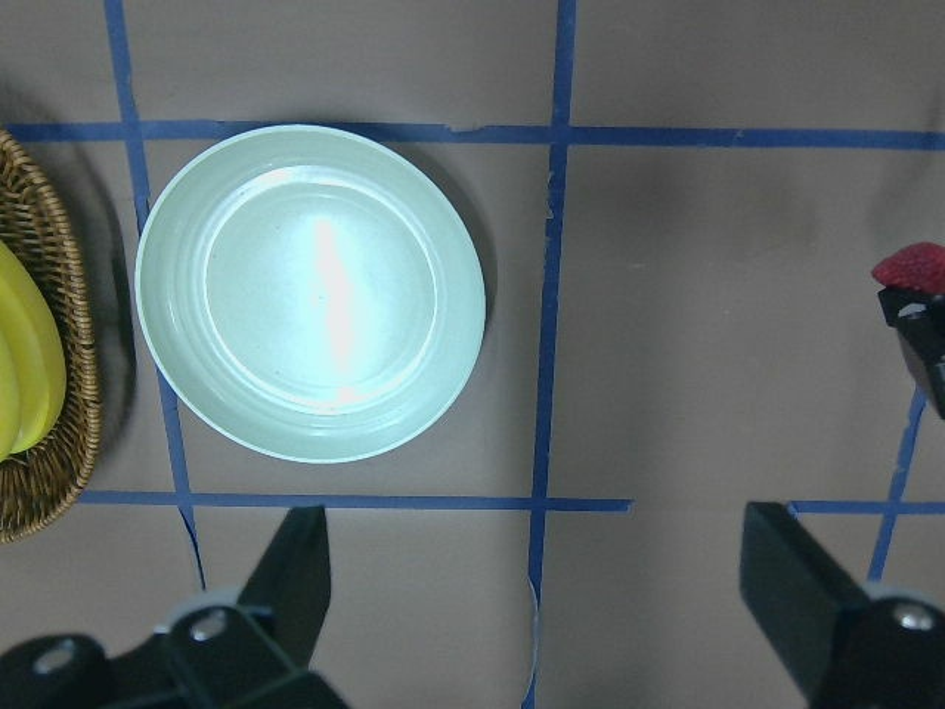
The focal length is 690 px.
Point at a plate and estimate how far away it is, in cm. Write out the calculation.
Pixel: (310, 273)
Opposite edges: (136, 293), (483, 293)
Span in pixels = 483 - 136 = 347 px
Actual span ≈ 19.6 cm
Distance = focal length · actual span / span in pixels = 690 · 19.6 / 347 = 39.0 cm
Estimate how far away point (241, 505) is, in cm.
46.4
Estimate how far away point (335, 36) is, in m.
0.37
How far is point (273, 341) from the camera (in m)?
0.41
